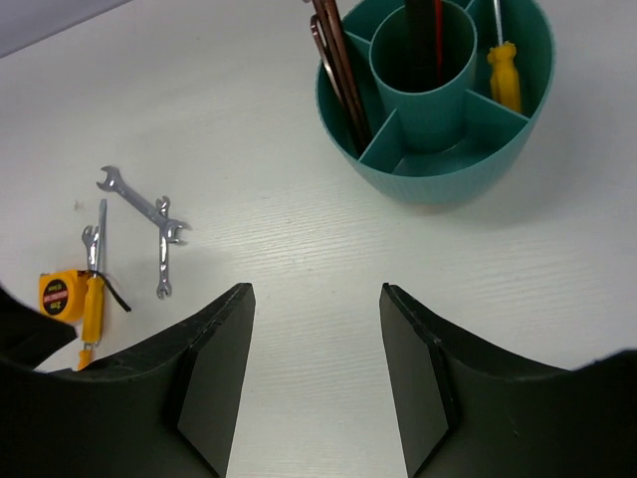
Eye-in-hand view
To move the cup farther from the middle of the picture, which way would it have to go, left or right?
Right
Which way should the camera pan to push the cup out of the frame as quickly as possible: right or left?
Left
